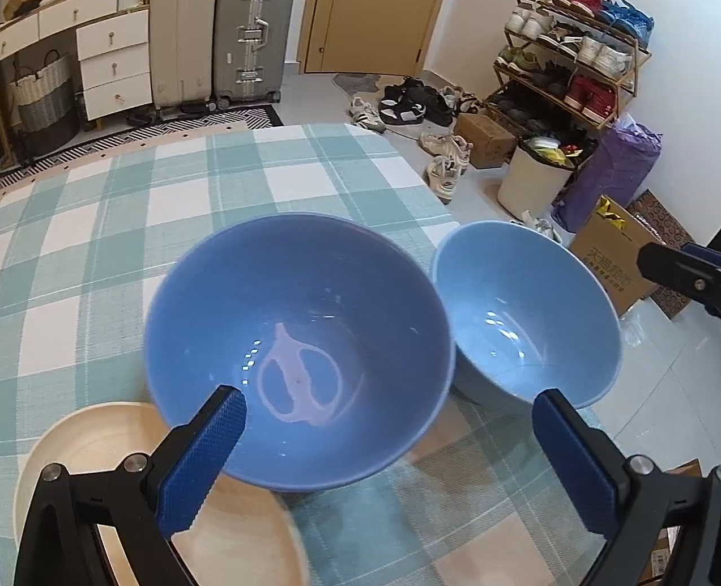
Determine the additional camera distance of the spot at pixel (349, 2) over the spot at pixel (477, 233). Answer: About 163.6 cm further away.
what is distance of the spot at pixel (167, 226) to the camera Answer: Roughly 39.2 cm.
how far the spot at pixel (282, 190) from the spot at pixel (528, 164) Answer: About 129.5 cm.
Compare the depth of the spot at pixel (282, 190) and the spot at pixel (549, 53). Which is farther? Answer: The spot at pixel (549, 53) is deeper.
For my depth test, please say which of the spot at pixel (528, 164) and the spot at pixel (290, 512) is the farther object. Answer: Probably the spot at pixel (528, 164).
